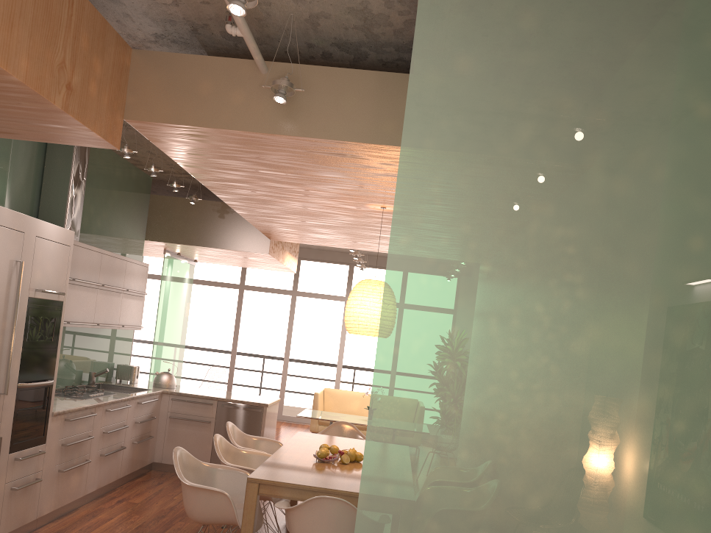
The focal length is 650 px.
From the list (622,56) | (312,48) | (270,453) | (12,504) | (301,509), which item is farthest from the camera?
(270,453)

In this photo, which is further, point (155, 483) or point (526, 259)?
point (155, 483)

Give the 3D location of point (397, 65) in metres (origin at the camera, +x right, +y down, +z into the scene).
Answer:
(0.25, -1.20, 4.07)

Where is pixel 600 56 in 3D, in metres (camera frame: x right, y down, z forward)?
(0.91, -0.78, 2.52)

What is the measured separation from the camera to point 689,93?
2.49m

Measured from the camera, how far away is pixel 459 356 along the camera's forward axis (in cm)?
242

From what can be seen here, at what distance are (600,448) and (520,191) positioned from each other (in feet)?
3.27

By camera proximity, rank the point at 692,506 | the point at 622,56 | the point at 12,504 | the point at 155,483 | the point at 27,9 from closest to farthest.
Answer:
the point at 692,506 → the point at 622,56 → the point at 27,9 → the point at 12,504 → the point at 155,483

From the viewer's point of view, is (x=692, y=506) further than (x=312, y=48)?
No

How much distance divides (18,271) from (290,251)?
5.24 metres

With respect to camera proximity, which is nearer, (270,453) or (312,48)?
(312,48)

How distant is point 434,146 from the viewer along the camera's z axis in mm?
2523

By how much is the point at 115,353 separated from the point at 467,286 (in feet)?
19.8

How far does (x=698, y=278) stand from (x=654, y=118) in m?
0.61

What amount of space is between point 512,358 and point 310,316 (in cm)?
995

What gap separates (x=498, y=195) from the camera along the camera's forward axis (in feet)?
8.16

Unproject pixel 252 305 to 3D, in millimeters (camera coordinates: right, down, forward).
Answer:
(-1963, 745, 12339)

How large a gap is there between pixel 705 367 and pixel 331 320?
394 inches

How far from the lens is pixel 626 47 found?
2.52 m

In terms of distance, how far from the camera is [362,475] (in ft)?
7.85

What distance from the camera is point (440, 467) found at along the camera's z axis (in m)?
2.38

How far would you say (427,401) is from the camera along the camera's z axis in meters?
2.41

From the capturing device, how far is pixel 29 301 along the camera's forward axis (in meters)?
4.42
